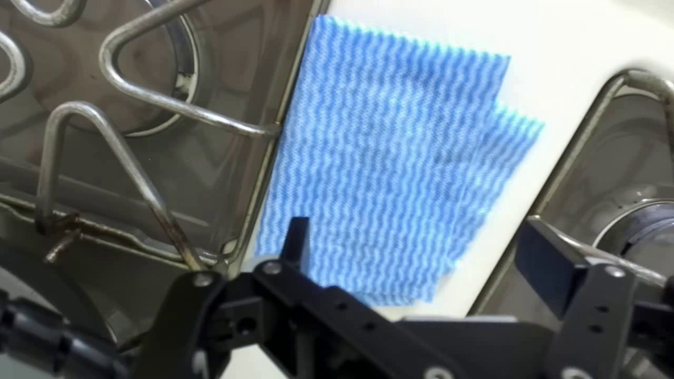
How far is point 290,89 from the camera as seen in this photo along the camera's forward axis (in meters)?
0.232

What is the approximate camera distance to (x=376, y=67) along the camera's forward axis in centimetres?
21.7

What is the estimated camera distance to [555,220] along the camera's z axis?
0.273 meters

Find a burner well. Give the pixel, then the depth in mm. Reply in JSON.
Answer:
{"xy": [227, 168], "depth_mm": 261}

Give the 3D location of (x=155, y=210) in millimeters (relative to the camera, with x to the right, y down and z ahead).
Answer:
(-103, 11, 217)

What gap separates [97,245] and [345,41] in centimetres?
22.6

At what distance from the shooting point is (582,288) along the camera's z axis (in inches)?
3.93

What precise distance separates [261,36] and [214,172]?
0.312ft

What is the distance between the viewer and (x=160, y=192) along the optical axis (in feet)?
0.891

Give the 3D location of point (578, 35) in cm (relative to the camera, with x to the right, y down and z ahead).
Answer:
(13.7, -8.9, 22.1)

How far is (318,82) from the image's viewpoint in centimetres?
21.6

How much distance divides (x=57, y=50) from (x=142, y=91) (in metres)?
0.074

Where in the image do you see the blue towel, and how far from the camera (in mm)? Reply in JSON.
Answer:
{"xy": [378, 158], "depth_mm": 233}

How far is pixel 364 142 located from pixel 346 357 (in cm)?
16.4

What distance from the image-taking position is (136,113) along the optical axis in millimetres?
234

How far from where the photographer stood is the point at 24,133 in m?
0.250

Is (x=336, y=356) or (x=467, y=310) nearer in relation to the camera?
(x=336, y=356)

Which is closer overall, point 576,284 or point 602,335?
point 602,335

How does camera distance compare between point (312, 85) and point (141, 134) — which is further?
point (141, 134)
